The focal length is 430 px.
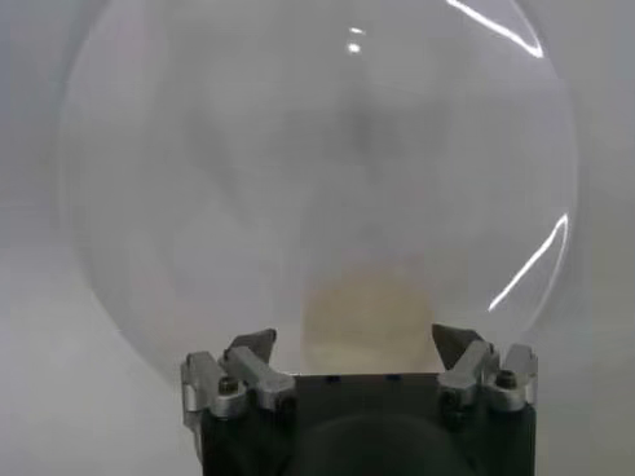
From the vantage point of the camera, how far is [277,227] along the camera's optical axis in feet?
0.899

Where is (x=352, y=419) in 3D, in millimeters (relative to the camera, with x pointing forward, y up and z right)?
(131, -57, 11)

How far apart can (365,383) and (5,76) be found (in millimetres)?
281

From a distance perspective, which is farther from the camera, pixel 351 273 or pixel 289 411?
pixel 351 273

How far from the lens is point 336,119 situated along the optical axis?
276 millimetres

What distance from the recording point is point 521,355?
170 millimetres

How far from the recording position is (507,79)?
0.276 metres

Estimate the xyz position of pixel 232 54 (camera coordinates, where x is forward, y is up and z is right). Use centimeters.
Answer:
(26.8, 11.3, -5.2)

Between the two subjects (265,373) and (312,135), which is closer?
(265,373)

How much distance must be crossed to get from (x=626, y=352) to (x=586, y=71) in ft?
0.666

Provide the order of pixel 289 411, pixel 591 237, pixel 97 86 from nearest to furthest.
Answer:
pixel 289 411, pixel 97 86, pixel 591 237

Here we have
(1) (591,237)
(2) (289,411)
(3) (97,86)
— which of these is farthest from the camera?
(1) (591,237)

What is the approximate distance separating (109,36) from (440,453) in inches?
10.56

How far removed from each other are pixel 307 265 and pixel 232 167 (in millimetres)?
78

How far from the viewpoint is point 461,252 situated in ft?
0.922

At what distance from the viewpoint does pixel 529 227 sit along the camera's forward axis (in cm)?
28.1

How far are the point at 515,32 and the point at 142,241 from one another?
0.270 meters

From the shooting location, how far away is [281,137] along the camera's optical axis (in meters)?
0.274

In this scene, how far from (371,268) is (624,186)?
0.193 metres

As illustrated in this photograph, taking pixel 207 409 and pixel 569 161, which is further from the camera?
pixel 569 161

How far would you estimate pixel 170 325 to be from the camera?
0.262 metres

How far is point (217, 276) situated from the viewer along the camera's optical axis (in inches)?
10.59

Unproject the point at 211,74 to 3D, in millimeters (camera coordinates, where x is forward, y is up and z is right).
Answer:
(267, 100, -65)
